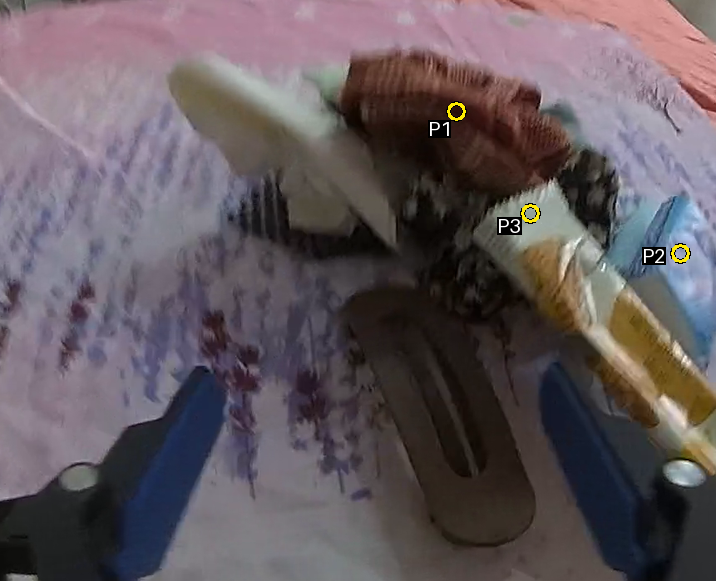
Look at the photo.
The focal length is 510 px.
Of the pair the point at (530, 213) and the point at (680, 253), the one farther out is the point at (680, 253).
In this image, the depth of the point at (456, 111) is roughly 6.1 inches.
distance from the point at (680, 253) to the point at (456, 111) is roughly 4.5 inches
